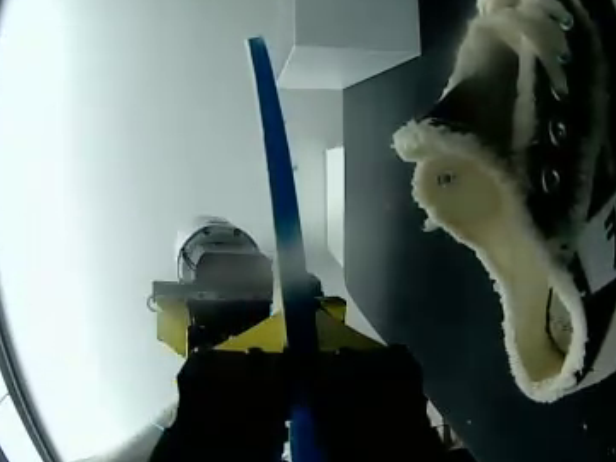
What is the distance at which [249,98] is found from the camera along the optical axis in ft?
4.65

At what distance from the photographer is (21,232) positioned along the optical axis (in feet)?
4.49

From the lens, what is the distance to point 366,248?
1.985 ft

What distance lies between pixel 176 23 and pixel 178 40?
0.09 m

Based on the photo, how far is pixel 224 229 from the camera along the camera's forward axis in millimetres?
392

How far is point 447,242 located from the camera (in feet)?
1.09

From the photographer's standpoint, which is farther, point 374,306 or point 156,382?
point 156,382

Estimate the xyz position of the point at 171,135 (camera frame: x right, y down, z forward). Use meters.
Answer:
(-0.575, -0.391, 1.396)

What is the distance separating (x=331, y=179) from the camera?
1490 mm

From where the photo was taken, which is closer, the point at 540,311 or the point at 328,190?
the point at 540,311

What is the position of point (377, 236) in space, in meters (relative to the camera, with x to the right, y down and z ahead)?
(0.106, 0.009, 0.541)

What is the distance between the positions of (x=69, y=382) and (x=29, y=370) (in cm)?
29.0

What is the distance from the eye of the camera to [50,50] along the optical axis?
1.21m

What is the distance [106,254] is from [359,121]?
53.30 inches

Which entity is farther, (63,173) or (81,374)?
(81,374)

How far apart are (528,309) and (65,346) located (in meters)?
2.02

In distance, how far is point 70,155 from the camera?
4.391 feet

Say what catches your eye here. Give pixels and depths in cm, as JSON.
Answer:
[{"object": "shoe", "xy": [557, 173], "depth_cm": 9.8}]
